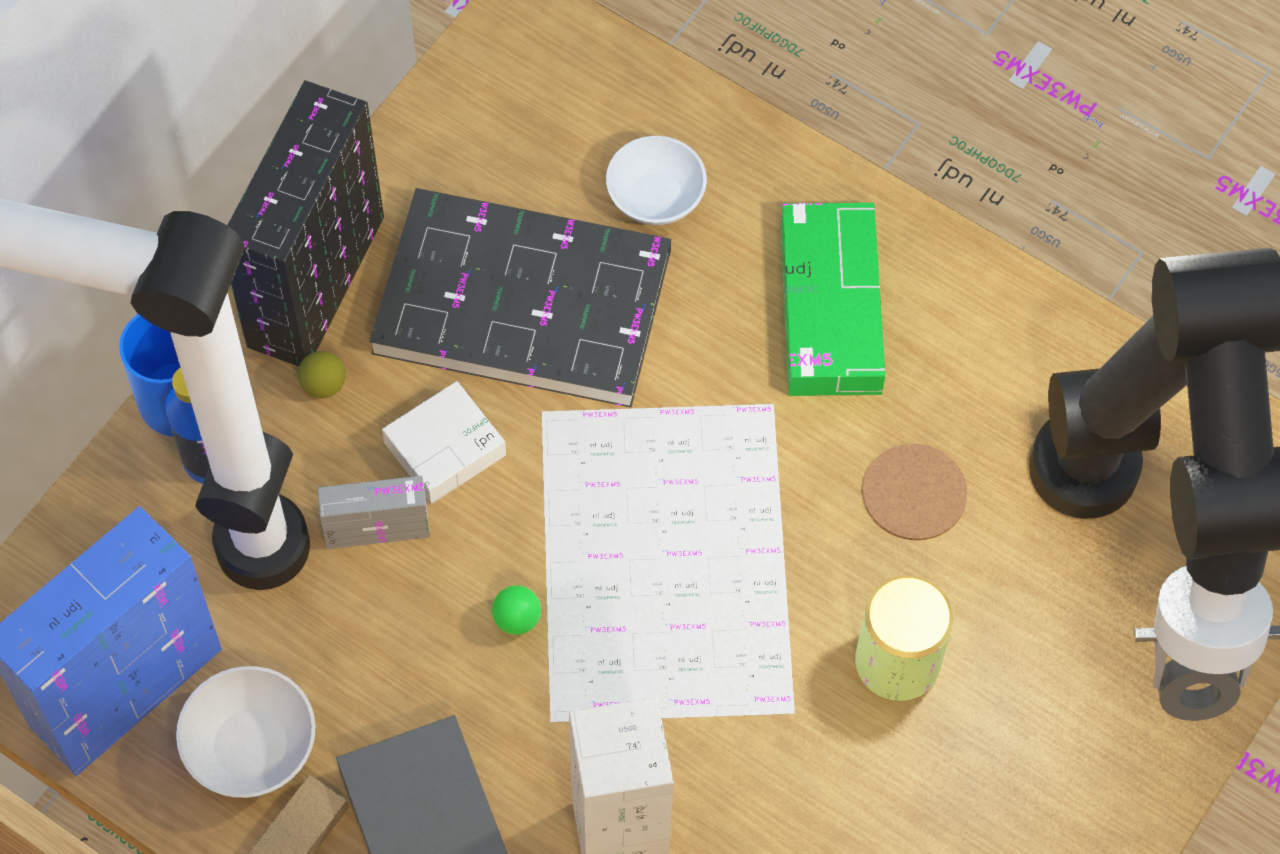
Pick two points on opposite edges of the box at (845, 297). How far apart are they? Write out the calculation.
Real size: about 8.7 cm
Edge pixels: (784, 301), (880, 296)
Apparent size = sqrt((880 - 784)^2 + (301 - 296)^2) = 96 px
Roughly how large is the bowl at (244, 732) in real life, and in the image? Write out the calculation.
Real size: about 11.5 cm
Edge pixels: (177, 732), (314, 732)
Apparent size = 314 - 177 = 137 px
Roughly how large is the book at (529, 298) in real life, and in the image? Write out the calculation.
Real size: about 24.5 cm
Edge pixels: (391, 270), (652, 323)
Apparent size = sqrt((652 - 391)^2 + (323 - 270)^2) = 266 px
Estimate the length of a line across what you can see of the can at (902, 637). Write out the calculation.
Real size: about 7.2 cm
Edge pixels: (861, 627), (945, 648)
Apparent size = sqrt((945 - 861)^2 + (648 - 627)^2) = 87 px
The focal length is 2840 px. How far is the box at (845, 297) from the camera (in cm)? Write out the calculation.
Depth = focal length * real size / apparent size = 2840 * 8.7 / 96 = 257.4 cm
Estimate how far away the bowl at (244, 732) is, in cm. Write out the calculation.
Depth = focal length * real size / apparent size = 2840 * 11.5 / 137 = 238.4 cm
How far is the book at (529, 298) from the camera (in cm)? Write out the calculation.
Depth = focal length * real size / apparent size = 2840 * 24.5 / 266 = 261.6 cm
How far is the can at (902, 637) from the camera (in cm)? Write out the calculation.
Depth = focal length * real size / apparent size = 2840 * 7.2 / 87 = 235.0 cm
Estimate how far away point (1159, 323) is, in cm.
204.4
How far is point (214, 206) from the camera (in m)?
2.88
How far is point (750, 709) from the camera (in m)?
2.44
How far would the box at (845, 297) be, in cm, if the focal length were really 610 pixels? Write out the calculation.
Depth = focal length * real size / apparent size = 610 * 8.7 / 96 = 55.3 cm
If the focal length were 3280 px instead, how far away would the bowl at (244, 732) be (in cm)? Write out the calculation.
Depth = focal length * real size / apparent size = 3280 * 11.5 / 137 = 275.3 cm
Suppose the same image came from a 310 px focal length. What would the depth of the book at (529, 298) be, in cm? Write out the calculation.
Depth = focal length * real size / apparent size = 310 * 24.5 / 266 = 28.6 cm
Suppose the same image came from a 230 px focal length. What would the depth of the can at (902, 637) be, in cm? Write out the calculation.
Depth = focal length * real size / apparent size = 230 * 7.2 / 87 = 19.0 cm
